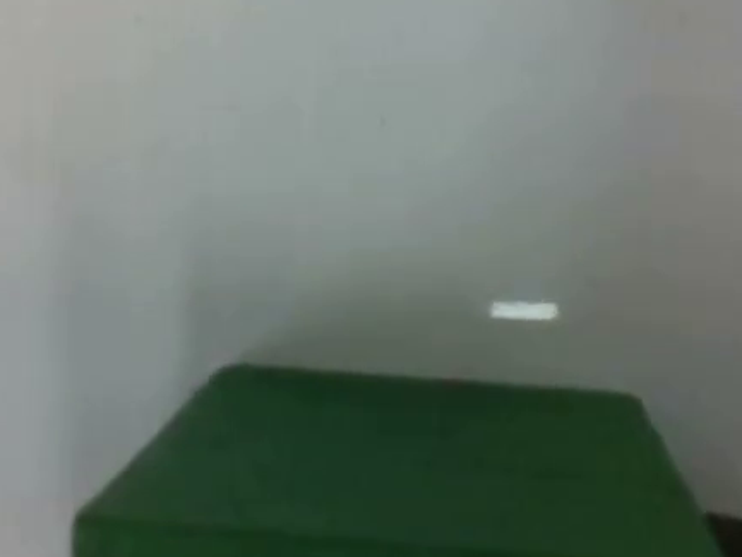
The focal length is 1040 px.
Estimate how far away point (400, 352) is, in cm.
12.8
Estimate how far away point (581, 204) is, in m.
0.122
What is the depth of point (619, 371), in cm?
12.4
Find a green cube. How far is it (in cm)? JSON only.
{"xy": [401, 537], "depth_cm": 8.5}
